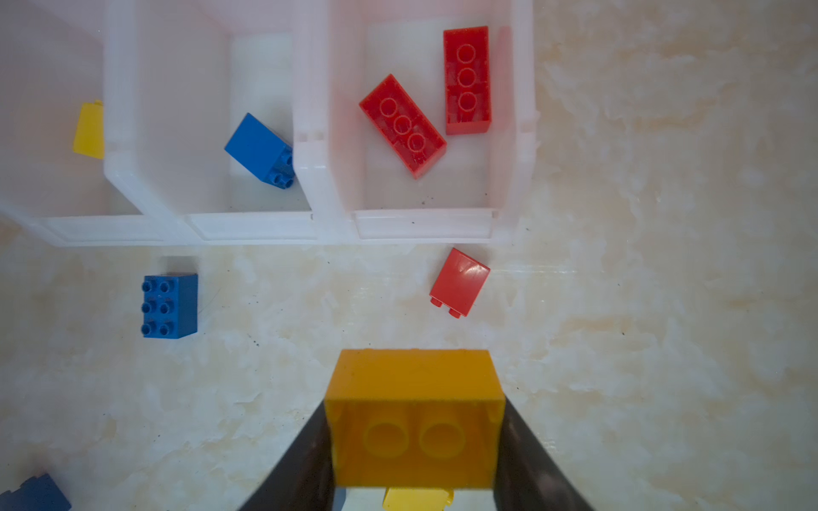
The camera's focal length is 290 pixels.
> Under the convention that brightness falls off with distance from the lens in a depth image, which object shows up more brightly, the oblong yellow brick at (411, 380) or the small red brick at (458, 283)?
the oblong yellow brick
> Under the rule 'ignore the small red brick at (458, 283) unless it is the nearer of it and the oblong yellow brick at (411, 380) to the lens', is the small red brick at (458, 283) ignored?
yes
